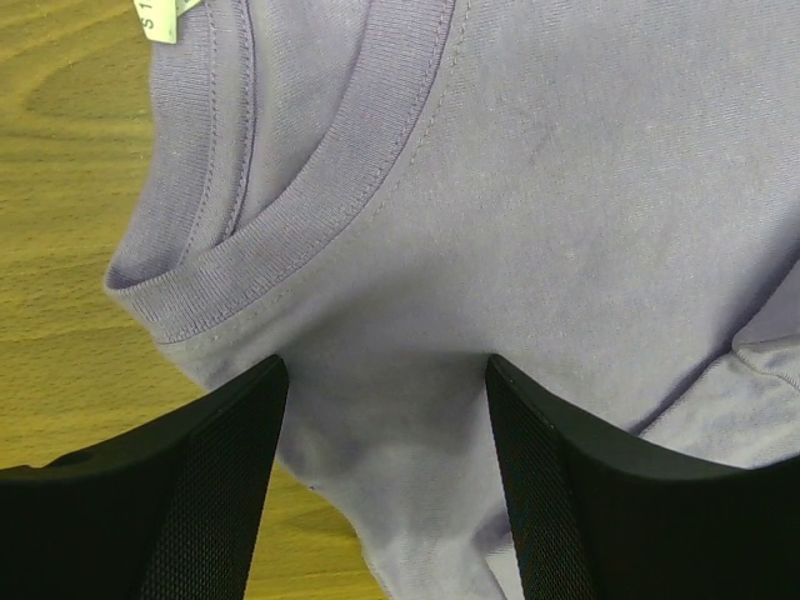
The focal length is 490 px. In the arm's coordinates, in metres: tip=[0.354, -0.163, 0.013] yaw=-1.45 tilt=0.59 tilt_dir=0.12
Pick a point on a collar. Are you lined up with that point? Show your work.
Collar: at (300, 213)
Spot straight below the gripper: (384, 358)
Gap right in the picture ≈ -0.022 m
Gap up in the picture ≈ 0.044 m
Picture right, in the arm's axes = (cos(yaw), sin(yaw)) = (cos(-1.45), sin(-1.45)) = (0.121, -0.993)
Picture up, in the arm's axes = (-sin(yaw), cos(yaw)) = (0.993, 0.121)
Move = gap right * picture right + gap up * picture up = -0.022 * (0.121, -0.993) + 0.044 * (0.993, 0.121) = (0.041, 0.027) m
New position = tip + move = (0.354, -0.163) + (0.041, 0.027) = (0.395, -0.136) m
Distance to move = sqrt(0.041^2 + 0.027^2) = 0.049 m
Lined up (within 0.02 m)? 0.049 >= 0.02, so no
